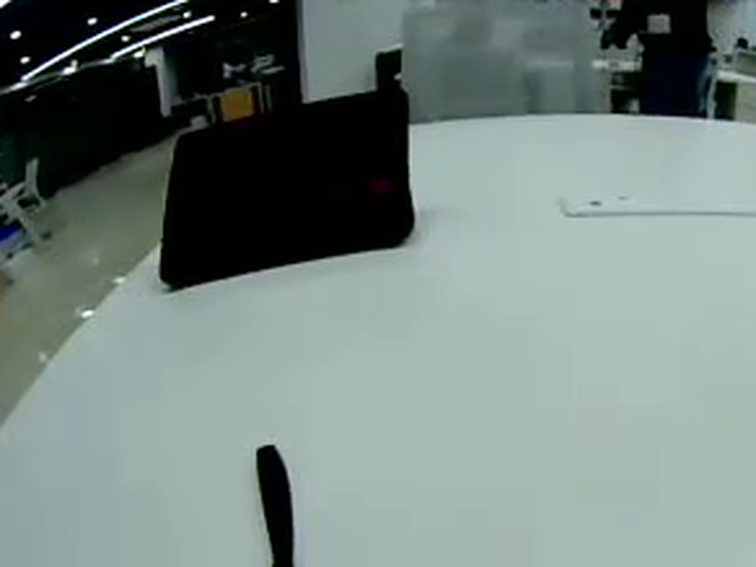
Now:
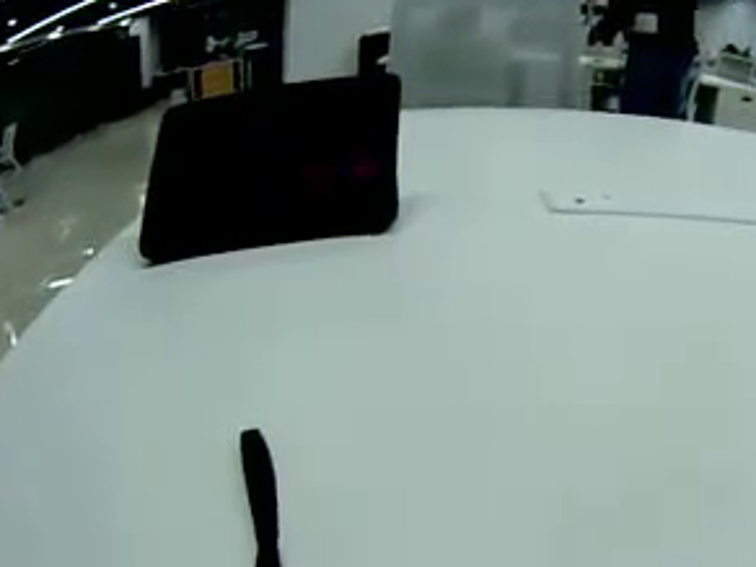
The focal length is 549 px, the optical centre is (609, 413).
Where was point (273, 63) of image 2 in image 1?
[291, 85]
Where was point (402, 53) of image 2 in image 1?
[415, 68]
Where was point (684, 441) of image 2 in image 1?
[707, 438]
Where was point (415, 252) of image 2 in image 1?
[434, 263]
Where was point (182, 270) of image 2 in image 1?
[202, 293]
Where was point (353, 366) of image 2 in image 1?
[370, 378]
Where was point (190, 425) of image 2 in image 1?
[208, 445]
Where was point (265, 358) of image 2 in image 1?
[283, 375]
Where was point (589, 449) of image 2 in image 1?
[608, 450]
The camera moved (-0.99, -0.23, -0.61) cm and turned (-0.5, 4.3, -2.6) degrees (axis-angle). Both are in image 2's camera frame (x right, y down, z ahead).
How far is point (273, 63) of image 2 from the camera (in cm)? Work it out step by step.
Match in image 1: (291, 85)
Lens distortion: too large to triangulate
Depth ≈ 323.0 cm
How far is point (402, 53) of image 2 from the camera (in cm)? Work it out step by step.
Match in image 1: (415, 68)
Lens distortion: too large to triangulate
Depth ≈ 106.4 cm
